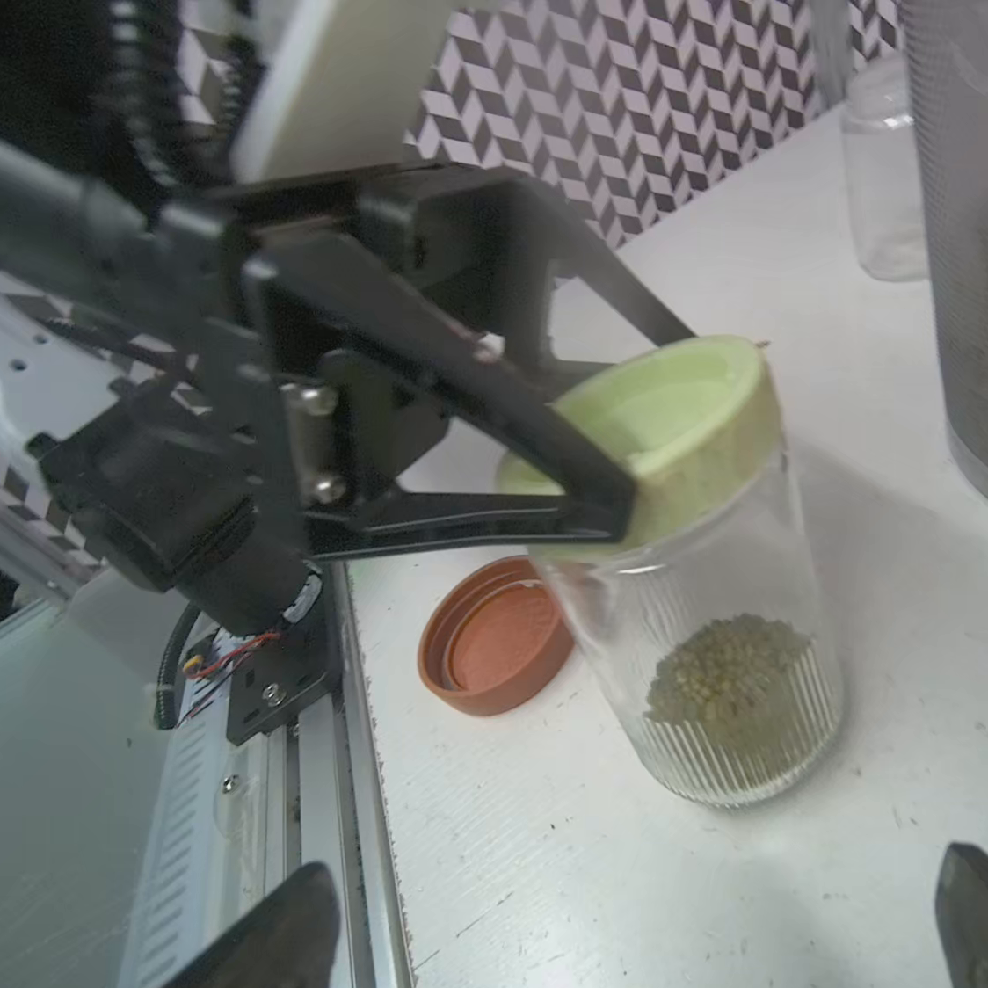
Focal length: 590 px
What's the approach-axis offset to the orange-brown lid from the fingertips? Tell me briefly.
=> 6.9 inches ahead.
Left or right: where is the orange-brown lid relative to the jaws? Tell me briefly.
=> Left, that's it.
